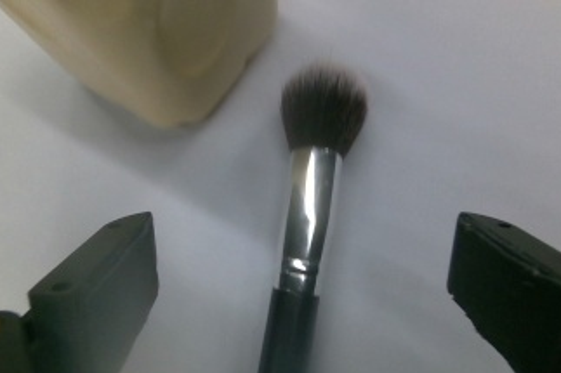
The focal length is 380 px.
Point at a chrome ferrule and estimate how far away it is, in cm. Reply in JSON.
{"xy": [315, 160], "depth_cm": 13.3}
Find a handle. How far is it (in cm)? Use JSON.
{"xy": [292, 311], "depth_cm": 12.4}
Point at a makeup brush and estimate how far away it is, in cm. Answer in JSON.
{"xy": [323, 98], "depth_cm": 13.2}
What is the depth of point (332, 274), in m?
0.14
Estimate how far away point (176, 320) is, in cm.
14.4
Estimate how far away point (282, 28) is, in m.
0.17
